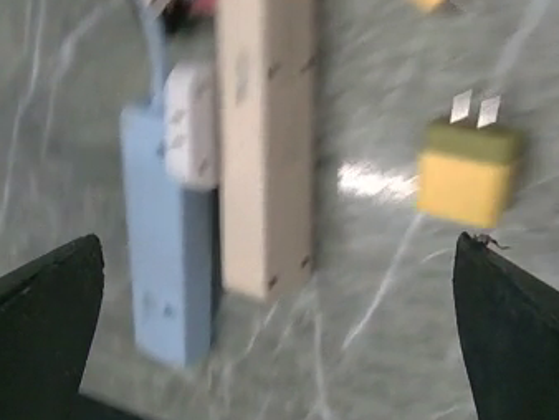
> On which side of the white plug, right or left as the camera sees it, should a brace go so it doesn't tip when the gripper pushes it sideways?
[A] right
[B] left
[B] left
> If a horizontal line swept down the image from its top edge, which would it touch first, the white plug or the strip?
[A] the white plug
[B] the strip
[B] the strip
